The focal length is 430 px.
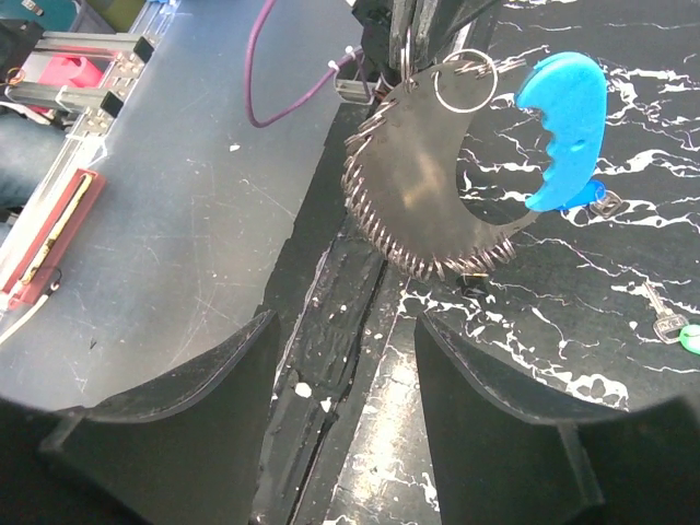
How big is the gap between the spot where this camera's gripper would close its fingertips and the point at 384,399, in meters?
0.271

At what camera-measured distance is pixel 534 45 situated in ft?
1.567

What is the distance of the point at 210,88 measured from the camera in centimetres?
62.4

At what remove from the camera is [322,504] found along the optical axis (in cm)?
38.5

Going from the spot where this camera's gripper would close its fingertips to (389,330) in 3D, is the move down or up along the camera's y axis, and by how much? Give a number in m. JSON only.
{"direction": "down", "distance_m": 0.043}

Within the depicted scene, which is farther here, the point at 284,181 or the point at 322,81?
the point at 322,81

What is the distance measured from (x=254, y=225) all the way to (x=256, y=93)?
0.206 meters

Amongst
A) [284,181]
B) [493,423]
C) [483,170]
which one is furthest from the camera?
[284,181]

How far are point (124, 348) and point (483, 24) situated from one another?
1.905ft

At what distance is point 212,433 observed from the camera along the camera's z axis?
0.080 metres

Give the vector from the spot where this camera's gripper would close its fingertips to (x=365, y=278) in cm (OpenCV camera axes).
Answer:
(1.7, -0.8, 30.0)

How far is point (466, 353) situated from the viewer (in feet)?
0.342

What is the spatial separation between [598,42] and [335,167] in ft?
1.031

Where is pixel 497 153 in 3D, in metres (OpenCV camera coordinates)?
(0.153, -0.118, 0.447)

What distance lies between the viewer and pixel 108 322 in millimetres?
533

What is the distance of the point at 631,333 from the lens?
0.354 meters

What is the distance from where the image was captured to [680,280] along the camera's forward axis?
0.356 m

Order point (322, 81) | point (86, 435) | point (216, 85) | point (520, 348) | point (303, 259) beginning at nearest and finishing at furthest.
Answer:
point (86, 435)
point (520, 348)
point (303, 259)
point (322, 81)
point (216, 85)

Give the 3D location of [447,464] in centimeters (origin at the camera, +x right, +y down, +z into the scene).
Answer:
(2.3, 4.7, 10.3)

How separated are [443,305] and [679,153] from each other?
0.258 meters

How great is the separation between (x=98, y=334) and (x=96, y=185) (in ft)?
0.731

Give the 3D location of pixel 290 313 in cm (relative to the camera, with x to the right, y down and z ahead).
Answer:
(-6.4, 4.9, 45.7)

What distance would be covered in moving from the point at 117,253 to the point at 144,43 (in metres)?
0.365

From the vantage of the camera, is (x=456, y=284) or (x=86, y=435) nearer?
(x=86, y=435)

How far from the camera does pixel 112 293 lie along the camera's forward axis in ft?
1.794

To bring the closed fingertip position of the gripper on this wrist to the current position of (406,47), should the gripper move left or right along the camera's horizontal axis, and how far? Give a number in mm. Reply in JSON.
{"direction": "right", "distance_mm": 20}

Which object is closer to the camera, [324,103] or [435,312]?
[435,312]
